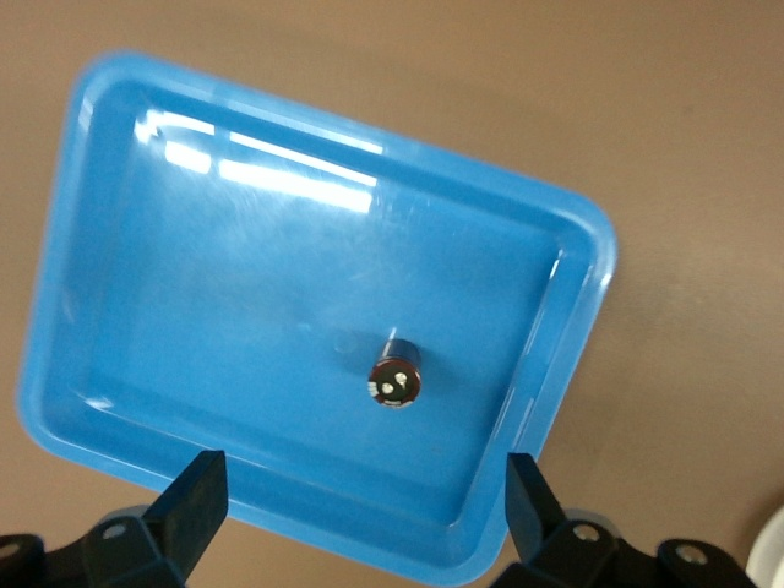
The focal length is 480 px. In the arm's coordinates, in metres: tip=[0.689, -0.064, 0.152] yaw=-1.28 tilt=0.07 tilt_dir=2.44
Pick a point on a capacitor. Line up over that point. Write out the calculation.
Capacitor: pixel (395, 374)
Spot straight below the gripper: (389, 386)
Offset right in the picture ≈ 0.003 m
Offset up in the picture ≈ 0.007 m
Picture right, in the arm's axes = (cos(yaw), sin(yaw)) = (cos(-1.28), sin(-1.28)) = (0.287, -0.958)
Picture up, in the arm's axes = (-sin(yaw), cos(yaw)) = (0.958, 0.287)
Move = offset right × picture right + offset up × picture up = 0.003 × (0.287, -0.958) + 0.007 × (0.958, 0.287) = (0.008, -0.001) m
Target = tip + move = (0.689, -0.064) + (0.008, -0.001) = (0.697, -0.065) m
Length of the move = √(0.008² + (-0.001)²) = 0.008 m
Lined up before the move (within 0.02 m)? 0.008 < 0.02, so yes
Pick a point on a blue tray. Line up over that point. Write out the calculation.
Blue tray: pixel (98, 245)
Spot straight below the gripper: (389, 386)
Offset right in the picture ≈ -0.193 m
Offset up in the picture ≈ 0.082 m
Picture right, in the arm's axes = (cos(yaw), sin(yaw)) = (cos(-1.28), sin(-1.28)) = (0.287, -0.958)
Picture up, in the arm's axes = (-sin(yaw), cos(yaw)) = (0.958, 0.287)
Move = offset right × picture right + offset up × picture up = -0.193 × (0.287, -0.958) + 0.082 × (0.958, 0.287) = (0.023, 0.208) m
Target = tip + move = (0.689, -0.064) + (0.023, 0.208) = (0.712, 0.144) m
Length of the move = √(0.023² + 0.208²) = 0.209 m
Lined up before the move (within 0.02 m)? 0.209 ≥ 0.02, so no
